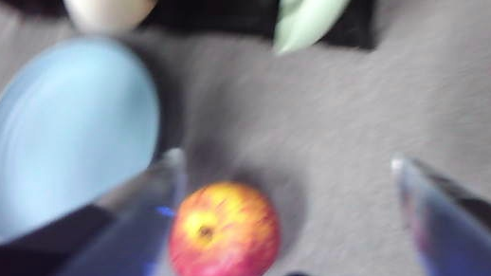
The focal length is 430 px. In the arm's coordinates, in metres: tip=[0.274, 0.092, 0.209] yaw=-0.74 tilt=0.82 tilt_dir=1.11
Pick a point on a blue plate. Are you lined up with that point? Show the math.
Blue plate: at (71, 130)
Going straight down, the gripper lands at: (365, 224)
Offset right in the image ≈ -0.271 m
Offset up in the image ≈ 0.088 m
Image right, in the arm's axes = (cos(yaw), sin(yaw)) = (cos(-0.74), sin(-0.74)) = (0.738, -0.674)
Image up, in the arm's axes = (-sin(yaw), cos(yaw)) = (0.674, 0.738)
Move = offset right × image right + offset up × image up = -0.271 × (0.738, -0.674) + 0.088 × (0.674, 0.738) = (-0.141, 0.248) m
Goal = tip + move = (0.274, 0.092) + (-0.141, 0.248) = (0.133, 0.340) m
Length of the move = √((-0.141)² + 0.248²) = 0.285 m
Lined up (within 0.02 m)? 0.285 ≥ 0.02, so no
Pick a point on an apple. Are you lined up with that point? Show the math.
Apple: at (225, 230)
Going straight down, the gripper lands at: (365, 224)
Offset right in the image ≈ -0.082 m
Offset up in the image ≈ -0.008 m
Image right, in the arm's axes = (cos(yaw), sin(yaw)) = (cos(-0.74), sin(-0.74)) = (0.738, -0.674)
Image up, in the arm's axes = (-sin(yaw), cos(yaw)) = (0.674, 0.738)
Move = offset right × image right + offset up × image up = -0.082 × (0.738, -0.674) + (-0.008) × (0.674, 0.738) = (-0.066, 0.049) m
Goal = tip + move = (0.274, 0.092) + (-0.066, 0.049) = (0.208, 0.141) m
Length of the move = √((-0.066)² + 0.049²) = 0.082 m
Lined up (within 0.02 m)? 0.082 ≥ 0.02, so no
